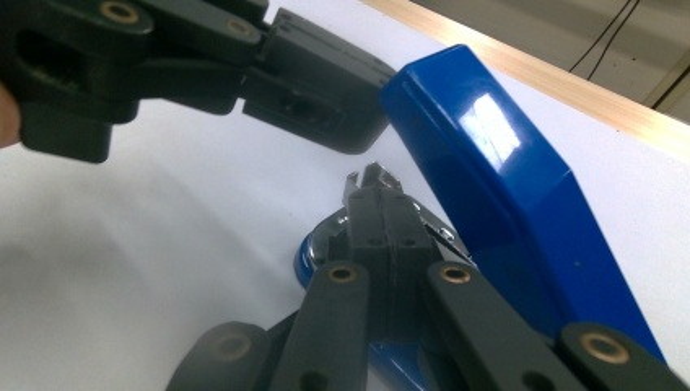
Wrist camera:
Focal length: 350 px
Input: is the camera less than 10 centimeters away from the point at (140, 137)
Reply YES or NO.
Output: NO
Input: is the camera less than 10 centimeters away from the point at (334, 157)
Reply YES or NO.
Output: NO
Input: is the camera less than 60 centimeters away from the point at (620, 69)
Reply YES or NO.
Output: NO
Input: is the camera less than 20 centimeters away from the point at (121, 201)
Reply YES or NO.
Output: YES
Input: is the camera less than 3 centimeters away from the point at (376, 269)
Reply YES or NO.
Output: NO
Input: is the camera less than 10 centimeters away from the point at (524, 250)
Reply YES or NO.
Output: YES
